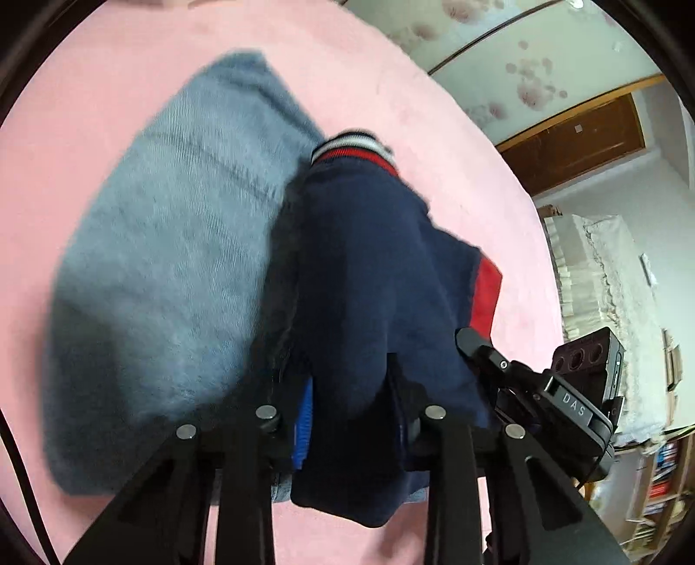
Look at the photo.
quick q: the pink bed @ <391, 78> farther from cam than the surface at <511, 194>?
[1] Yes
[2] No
[2]
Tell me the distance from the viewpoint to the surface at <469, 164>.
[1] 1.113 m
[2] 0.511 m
[2]
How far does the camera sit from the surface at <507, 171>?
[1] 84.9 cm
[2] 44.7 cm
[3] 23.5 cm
[1]
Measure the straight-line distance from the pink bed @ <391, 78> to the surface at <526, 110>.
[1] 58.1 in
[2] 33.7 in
[1]
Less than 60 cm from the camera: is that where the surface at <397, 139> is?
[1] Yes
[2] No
[1]
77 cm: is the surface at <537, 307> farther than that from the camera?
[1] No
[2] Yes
[1]
